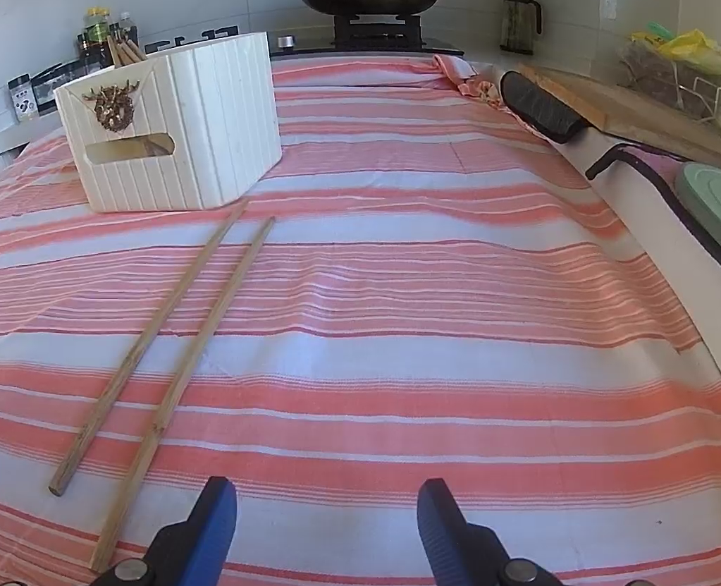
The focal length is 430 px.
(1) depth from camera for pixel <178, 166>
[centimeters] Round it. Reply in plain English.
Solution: The depth of pixel <178, 166> is 29 cm.
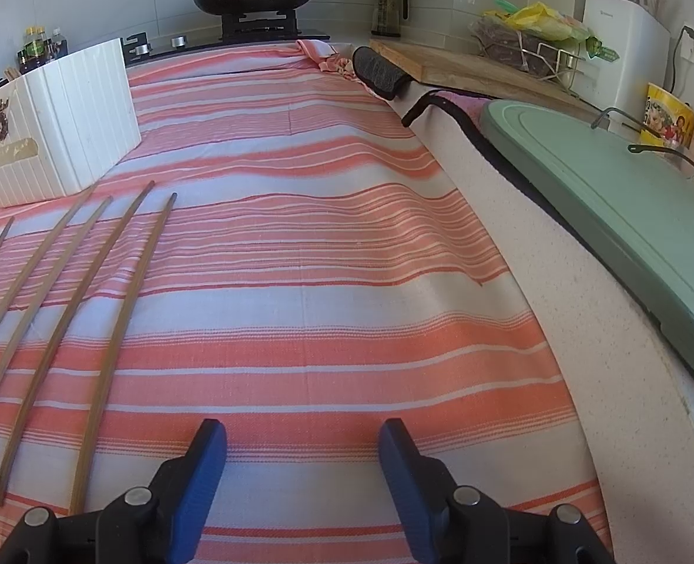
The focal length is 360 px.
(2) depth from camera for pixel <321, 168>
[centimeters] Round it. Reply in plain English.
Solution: The depth of pixel <321, 168> is 25 cm.
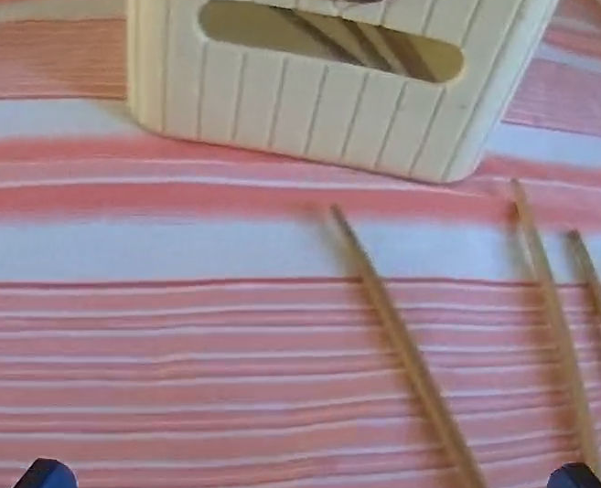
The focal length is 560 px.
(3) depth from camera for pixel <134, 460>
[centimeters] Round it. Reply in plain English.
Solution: The depth of pixel <134, 460> is 14 cm.
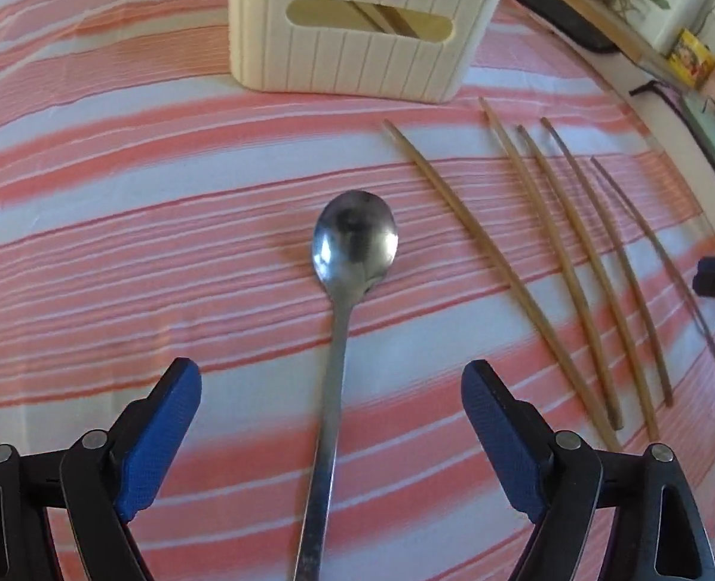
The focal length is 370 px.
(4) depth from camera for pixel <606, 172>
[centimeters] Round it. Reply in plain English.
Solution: The depth of pixel <606, 172> is 25 cm.
